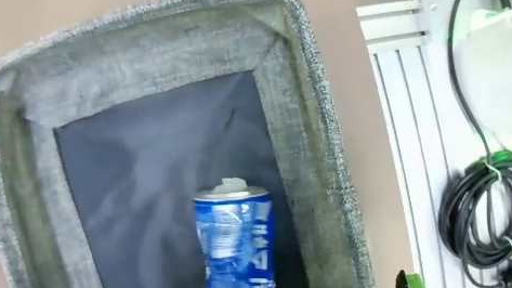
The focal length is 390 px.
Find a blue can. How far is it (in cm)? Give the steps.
Pixel: (233, 212)
Opposite edges: (205, 278), (272, 273)
Size in pixels = √((272 − 205)² + (278 − 273)²) = 67 px
Physical size ≈ 4.5 cm
Distance from the camera = focal length × physical size / size in pixels = 390 × 4.5 / 67 = 26.2 cm
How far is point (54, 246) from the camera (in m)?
0.28
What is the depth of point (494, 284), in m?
0.48
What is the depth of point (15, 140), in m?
0.25
